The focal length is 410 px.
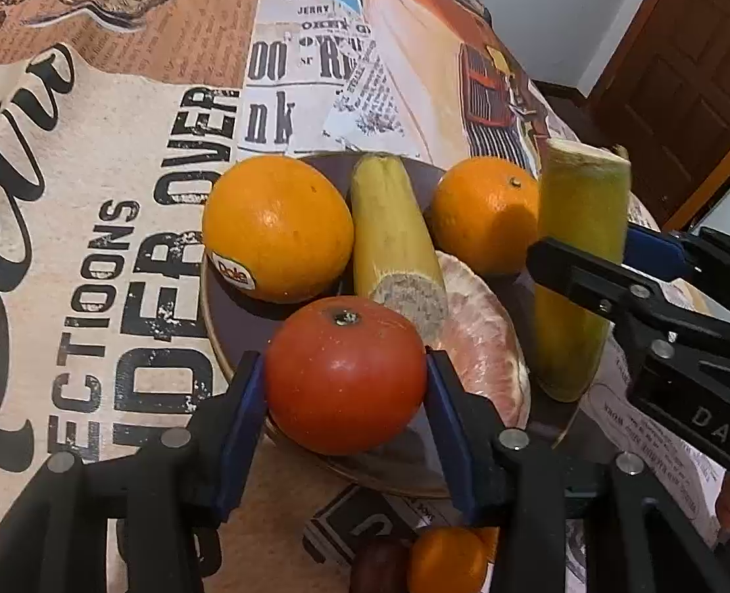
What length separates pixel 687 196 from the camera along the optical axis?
4.559ft

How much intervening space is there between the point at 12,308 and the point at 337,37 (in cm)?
32.5

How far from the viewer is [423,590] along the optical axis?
0.11 metres

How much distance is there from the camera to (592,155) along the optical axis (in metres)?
0.12

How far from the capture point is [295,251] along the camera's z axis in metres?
0.14

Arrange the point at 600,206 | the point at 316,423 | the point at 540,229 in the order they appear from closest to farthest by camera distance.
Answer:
the point at 316,423 < the point at 600,206 < the point at 540,229

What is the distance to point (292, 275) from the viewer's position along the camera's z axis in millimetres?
145

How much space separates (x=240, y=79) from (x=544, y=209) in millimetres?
245

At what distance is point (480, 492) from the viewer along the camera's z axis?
69mm

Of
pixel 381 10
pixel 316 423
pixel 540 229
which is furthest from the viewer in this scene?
pixel 381 10

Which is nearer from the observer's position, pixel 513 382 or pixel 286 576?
pixel 286 576

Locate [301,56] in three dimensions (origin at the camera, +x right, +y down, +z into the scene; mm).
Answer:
(-52, -198, 289)

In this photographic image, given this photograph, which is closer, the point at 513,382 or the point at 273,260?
the point at 273,260

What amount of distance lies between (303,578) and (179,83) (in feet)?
1.02

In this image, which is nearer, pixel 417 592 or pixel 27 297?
pixel 417 592

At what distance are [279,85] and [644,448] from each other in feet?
1.17

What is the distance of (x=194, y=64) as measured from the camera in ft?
0.85

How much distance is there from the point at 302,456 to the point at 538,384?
112mm

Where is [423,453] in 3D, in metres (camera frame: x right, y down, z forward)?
(0.023, 0.062, 0.148)

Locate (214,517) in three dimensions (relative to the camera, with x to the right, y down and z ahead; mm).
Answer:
(-28, 43, 65)

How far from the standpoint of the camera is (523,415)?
0.15 metres

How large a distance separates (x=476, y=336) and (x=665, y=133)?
2.00 m

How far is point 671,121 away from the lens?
1350 mm
